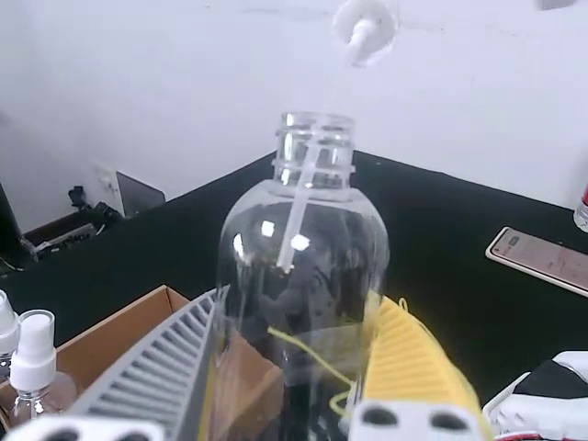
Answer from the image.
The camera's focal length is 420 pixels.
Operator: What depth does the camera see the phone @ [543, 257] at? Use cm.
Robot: 51.0
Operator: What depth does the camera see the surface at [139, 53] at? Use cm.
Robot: 107.3
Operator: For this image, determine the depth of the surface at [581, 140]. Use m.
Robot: 0.546
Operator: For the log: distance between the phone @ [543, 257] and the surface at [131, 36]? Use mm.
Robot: 1023
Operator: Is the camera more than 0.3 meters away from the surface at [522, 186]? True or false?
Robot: True.
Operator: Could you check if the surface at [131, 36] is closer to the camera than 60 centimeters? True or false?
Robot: False.
